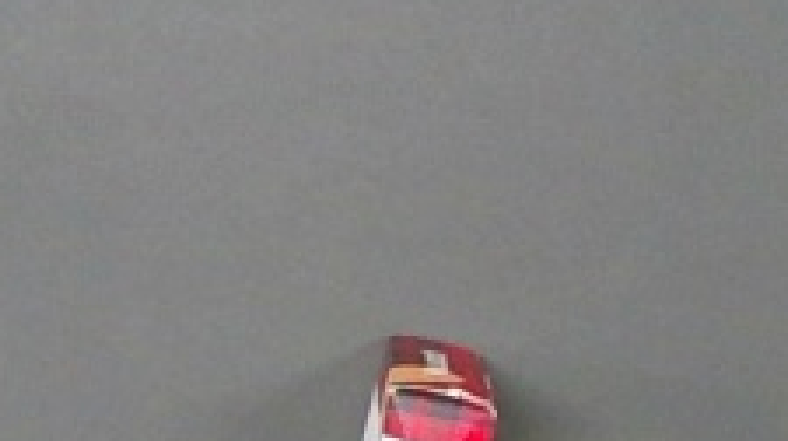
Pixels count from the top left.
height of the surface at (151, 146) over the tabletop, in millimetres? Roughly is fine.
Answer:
0
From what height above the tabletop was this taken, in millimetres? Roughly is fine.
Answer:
589
